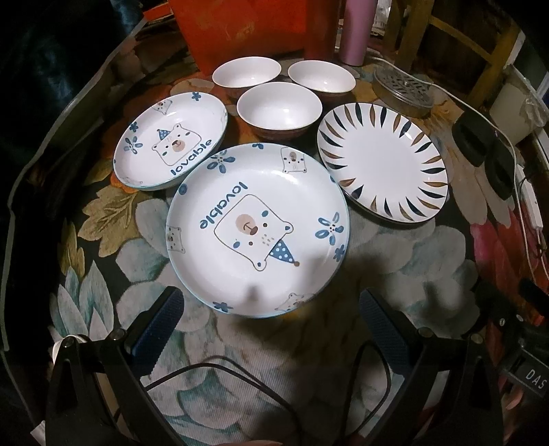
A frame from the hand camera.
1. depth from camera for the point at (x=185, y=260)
around 0.203 metres
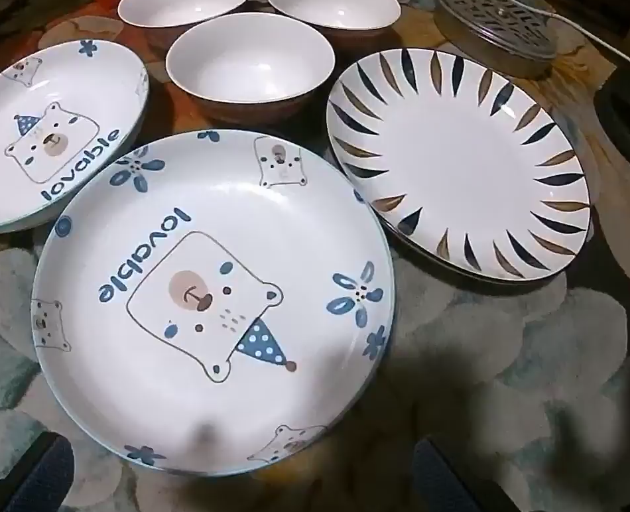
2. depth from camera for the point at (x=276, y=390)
around 0.196 metres
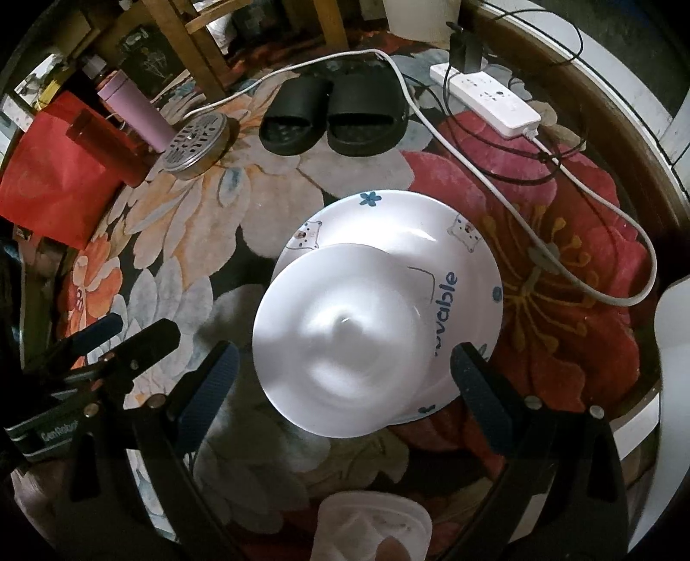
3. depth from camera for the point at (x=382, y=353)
around 0.157 metres
